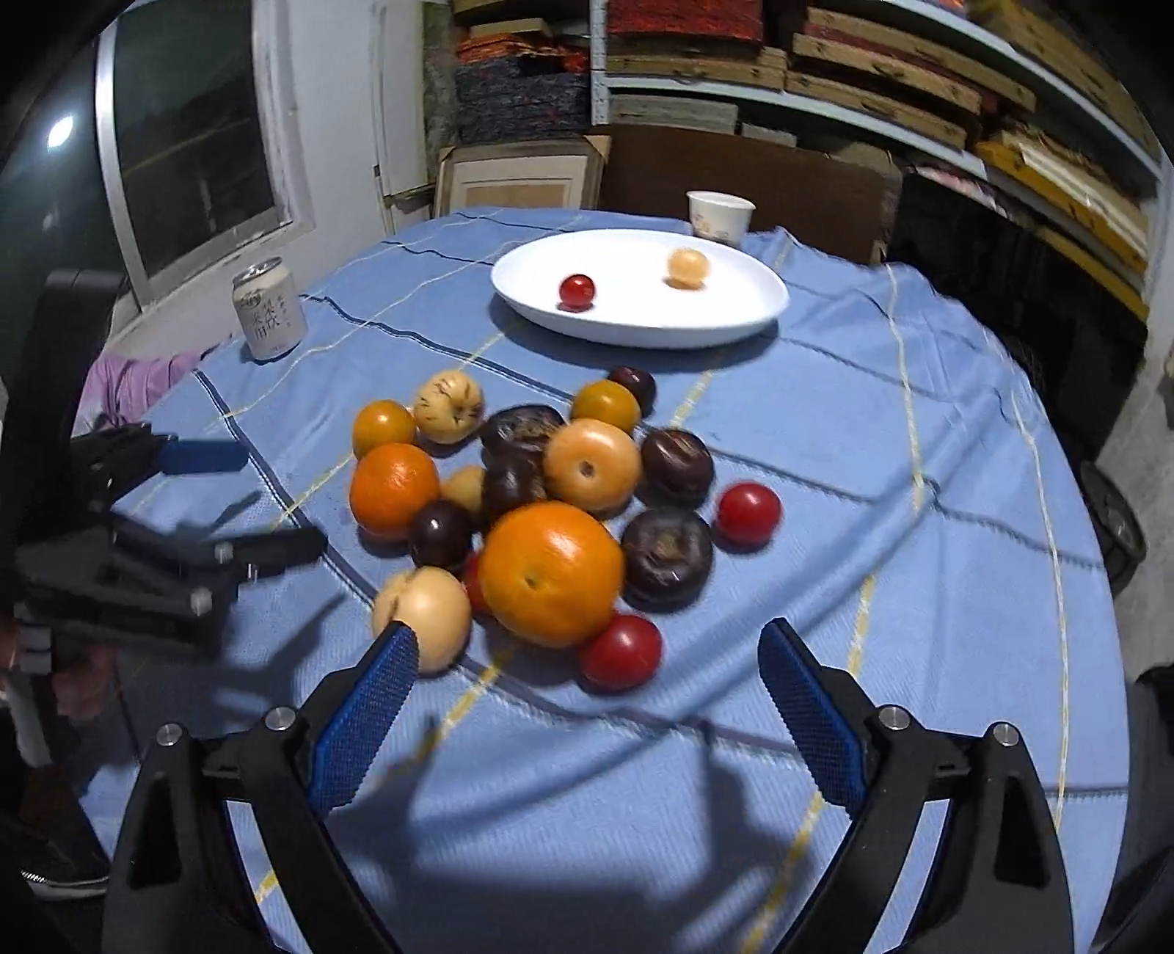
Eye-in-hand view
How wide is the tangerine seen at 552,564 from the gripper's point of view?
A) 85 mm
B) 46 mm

B

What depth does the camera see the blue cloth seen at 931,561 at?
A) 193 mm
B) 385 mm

A

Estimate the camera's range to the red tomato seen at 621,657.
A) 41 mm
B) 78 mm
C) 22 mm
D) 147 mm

D

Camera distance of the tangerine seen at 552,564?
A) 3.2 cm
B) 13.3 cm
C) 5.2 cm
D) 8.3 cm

B

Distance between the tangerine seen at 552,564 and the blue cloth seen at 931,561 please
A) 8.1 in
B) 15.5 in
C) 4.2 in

A

